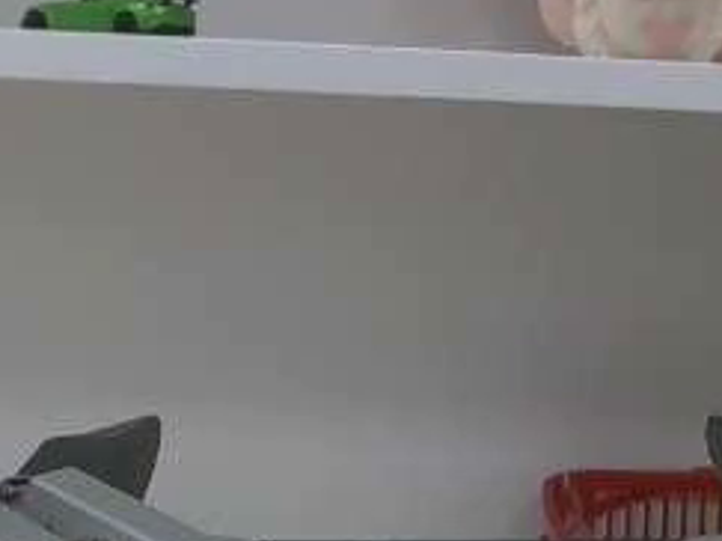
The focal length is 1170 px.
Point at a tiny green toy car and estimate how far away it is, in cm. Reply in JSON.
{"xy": [117, 7], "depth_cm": 50.6}
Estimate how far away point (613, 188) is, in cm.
68.1
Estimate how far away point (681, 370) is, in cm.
69.0
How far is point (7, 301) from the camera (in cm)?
67.2
